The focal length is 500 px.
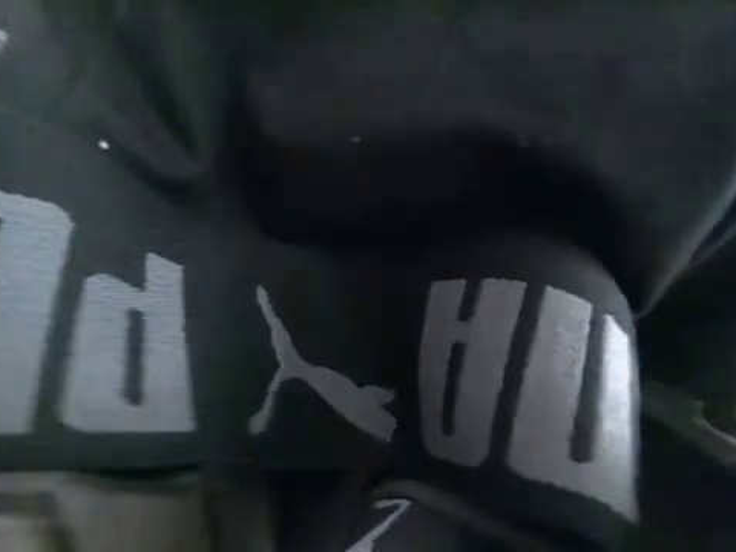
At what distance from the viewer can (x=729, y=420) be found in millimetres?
67

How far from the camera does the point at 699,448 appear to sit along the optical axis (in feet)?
0.199

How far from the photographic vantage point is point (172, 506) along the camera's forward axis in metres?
0.051

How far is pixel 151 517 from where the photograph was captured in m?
0.048
